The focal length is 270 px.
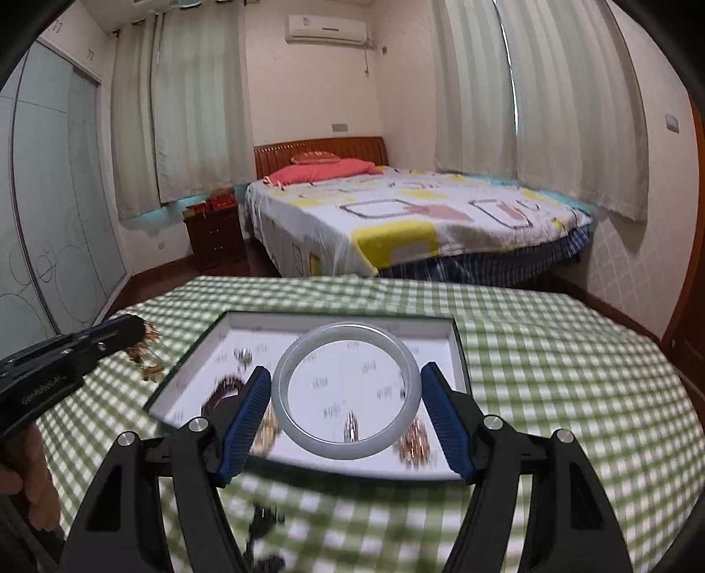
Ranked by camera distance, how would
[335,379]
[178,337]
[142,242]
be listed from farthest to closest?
[142,242] > [178,337] > [335,379]

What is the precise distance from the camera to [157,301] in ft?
1.724

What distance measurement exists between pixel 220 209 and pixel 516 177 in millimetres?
2175

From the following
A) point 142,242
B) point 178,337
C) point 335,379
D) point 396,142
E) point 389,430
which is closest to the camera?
point 389,430

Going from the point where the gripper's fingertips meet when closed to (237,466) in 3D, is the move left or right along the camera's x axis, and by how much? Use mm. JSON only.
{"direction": "left", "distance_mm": 35}

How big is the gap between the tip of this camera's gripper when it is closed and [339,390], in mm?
165

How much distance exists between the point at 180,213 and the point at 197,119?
2.875 feet

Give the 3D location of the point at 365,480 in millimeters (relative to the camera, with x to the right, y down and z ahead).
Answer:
(18, 149, 190)

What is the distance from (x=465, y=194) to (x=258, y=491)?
4.015 feet

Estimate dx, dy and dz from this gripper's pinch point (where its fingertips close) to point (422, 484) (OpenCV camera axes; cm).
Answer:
(6.4, 11.4, 5.1)

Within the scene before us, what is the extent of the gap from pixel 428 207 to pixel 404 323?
1.863 ft

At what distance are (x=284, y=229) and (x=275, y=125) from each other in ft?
5.909

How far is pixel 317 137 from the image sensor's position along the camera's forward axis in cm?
231.5

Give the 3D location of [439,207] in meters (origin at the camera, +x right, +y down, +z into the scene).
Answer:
(0.303, -0.299, 0.782)

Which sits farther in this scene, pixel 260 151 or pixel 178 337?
pixel 260 151

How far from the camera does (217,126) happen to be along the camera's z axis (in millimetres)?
1795

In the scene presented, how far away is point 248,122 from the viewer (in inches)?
73.22

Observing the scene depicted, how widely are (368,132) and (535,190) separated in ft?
6.317

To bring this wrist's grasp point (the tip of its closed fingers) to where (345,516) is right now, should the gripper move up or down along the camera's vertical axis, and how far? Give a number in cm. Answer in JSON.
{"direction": "down", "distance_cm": 13.2}

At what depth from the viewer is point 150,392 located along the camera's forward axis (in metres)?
0.285

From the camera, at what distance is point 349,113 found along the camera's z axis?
2.305 metres

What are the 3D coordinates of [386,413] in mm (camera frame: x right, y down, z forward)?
(42, 110, 251)

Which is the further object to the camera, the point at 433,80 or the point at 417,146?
the point at 417,146

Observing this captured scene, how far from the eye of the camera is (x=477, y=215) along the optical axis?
0.765 metres

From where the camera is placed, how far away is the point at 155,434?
0.745ft

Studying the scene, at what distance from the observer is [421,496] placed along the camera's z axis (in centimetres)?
17.1
